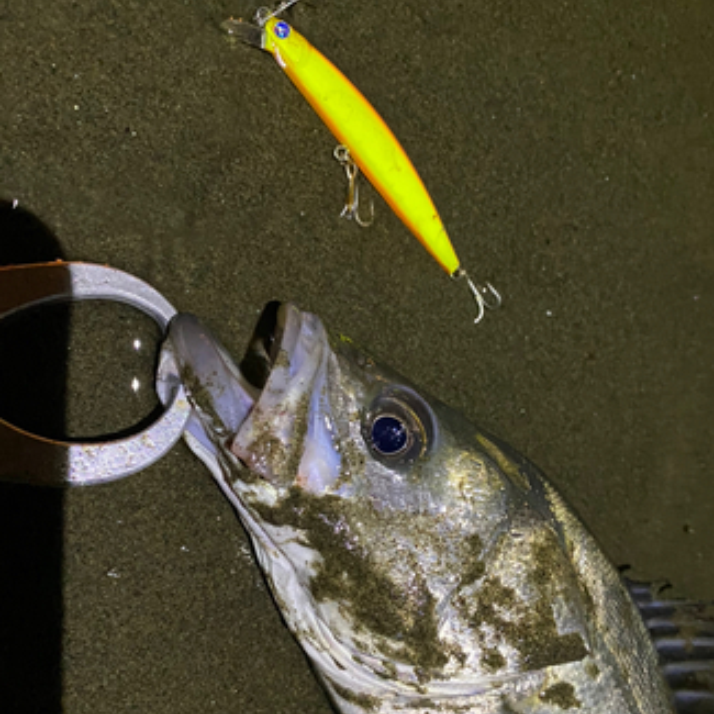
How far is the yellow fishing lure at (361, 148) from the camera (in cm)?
28.9
